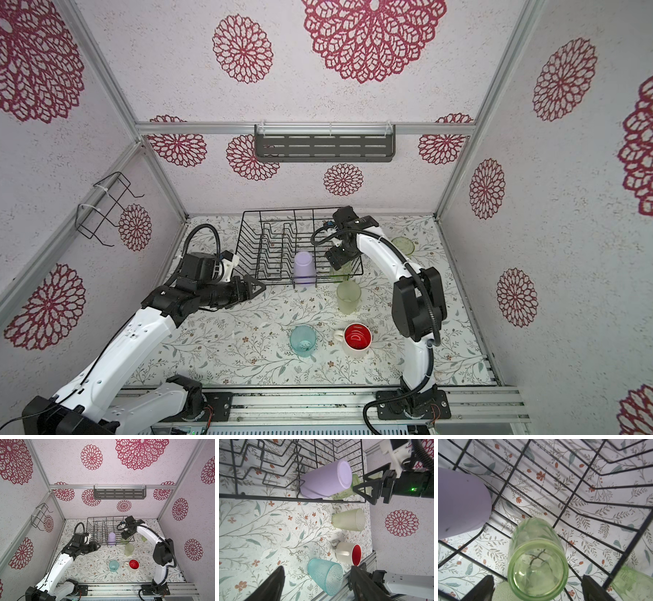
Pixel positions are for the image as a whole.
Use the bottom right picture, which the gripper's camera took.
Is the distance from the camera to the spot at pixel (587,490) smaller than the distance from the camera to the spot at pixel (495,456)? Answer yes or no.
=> No
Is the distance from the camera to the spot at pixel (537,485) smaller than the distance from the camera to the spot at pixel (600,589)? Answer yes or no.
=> No
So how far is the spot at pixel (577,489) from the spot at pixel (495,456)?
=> 16.7 cm
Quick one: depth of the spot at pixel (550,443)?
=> 20.4 cm
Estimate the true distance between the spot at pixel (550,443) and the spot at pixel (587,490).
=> 11.2 cm
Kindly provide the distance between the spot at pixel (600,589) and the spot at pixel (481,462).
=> 23.9 cm
